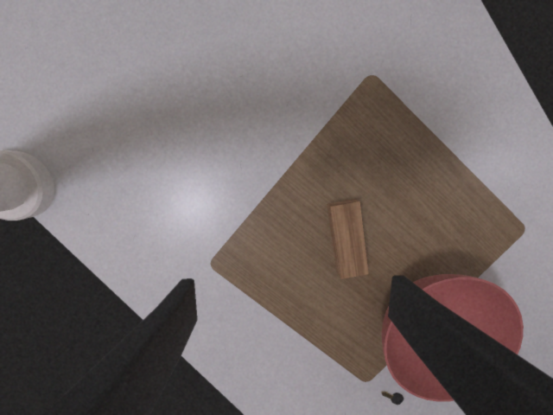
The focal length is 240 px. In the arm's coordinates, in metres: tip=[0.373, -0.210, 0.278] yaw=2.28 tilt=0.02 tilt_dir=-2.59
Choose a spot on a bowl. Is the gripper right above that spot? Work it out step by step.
Bowl: pixel (468, 304)
Where the gripper would land: (277, 205)
Error right in the picture: about 0.282 m
Error up in the picture: about -0.149 m
Picture right, in the arm's axes = (cos(yaw), sin(yaw)) = (cos(2.28), sin(2.28)) = (-0.651, 0.759)
Picture up, in the arm's axes = (-sin(yaw), cos(yaw)) = (-0.759, -0.651)
Move = error right * picture right + error up * picture up = 0.282 * (-0.651, 0.759) + (-0.149) * (-0.759, -0.651) = (-0.070, 0.311) m
Goal = tip + move = (0.373, -0.210) + (-0.070, 0.311) = (0.303, 0.101) m
Length of the move = sqrt((-0.070)^2 + 0.311^2) = 0.319 m
Lined up (within 0.02 m)? 0.319 >= 0.02, so no
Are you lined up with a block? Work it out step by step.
Block: pixel (347, 238)
Where the gripper would land: (277, 205)
Error right in the picture: about 0.095 m
Error up in the picture: about -0.042 m
Picture right, in the arm's axes = (cos(yaw), sin(yaw)) = (cos(2.28), sin(2.28)) = (-0.651, 0.759)
Picture up, in the arm's axes = (-sin(yaw), cos(yaw)) = (-0.759, -0.651)
Move = error right * picture right + error up * picture up = 0.095 * (-0.651, 0.759) + (-0.042) * (-0.759, -0.651) = (-0.030, 0.099) m
Goal = tip + move = (0.373, -0.210) + (-0.030, 0.099) = (0.343, -0.111) m
Length of the move = sqrt((-0.030)^2 + 0.099^2) = 0.103 m
Lined up (within 0.02 m)? 0.103 >= 0.02, so no
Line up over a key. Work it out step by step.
Key: pixel (394, 397)
Where the gripper would land: (277, 205)
Error right in the picture: about 0.192 m
Error up in the picture: about -0.324 m
Picture right, in the arm's axes = (cos(yaw), sin(yaw)) = (cos(2.28), sin(2.28)) = (-0.651, 0.759)
Picture up, in the arm's axes = (-sin(yaw), cos(yaw)) = (-0.759, -0.651)
Move = error right * picture right + error up * picture up = 0.192 * (-0.651, 0.759) + (-0.324) * (-0.759, -0.651) = (0.121, 0.357) m
Goal = tip + move = (0.373, -0.210) + (0.121, 0.357) = (0.494, 0.147) m
Length of the move = sqrt(0.121^2 + 0.357^2) = 0.377 m
Already lined up (within 0.02 m)? 0.377 >= 0.02, so no
